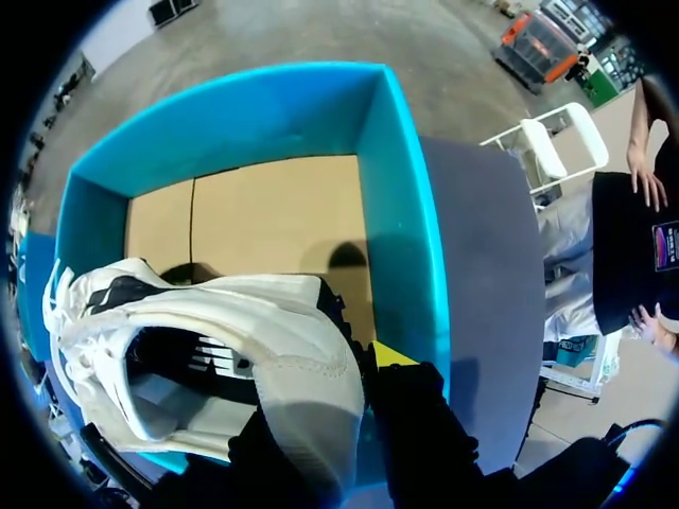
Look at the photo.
The surface at (315,154) further away than the surface at (398,313)? Yes or no? yes
I need to know which of the surface at (393,227) and the surface at (484,346) is farther from the camera. surface at (484,346)
Say the depth of the surface at (335,187). In millimeters, please. 243
